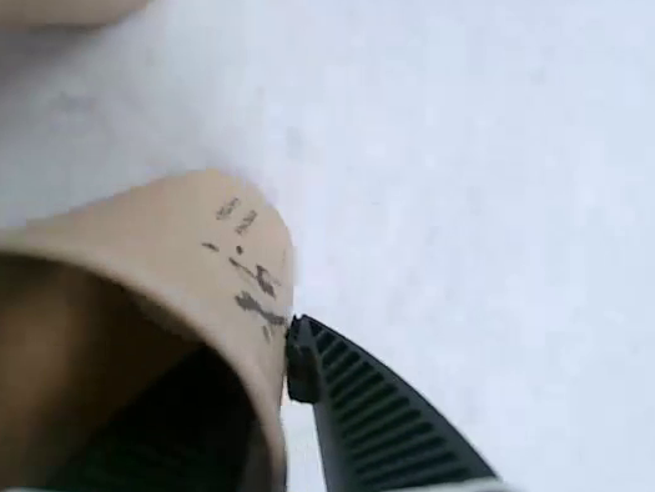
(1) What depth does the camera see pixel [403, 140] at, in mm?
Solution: 167mm.
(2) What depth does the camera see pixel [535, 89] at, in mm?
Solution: 168mm.
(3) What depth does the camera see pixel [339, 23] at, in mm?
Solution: 157mm.
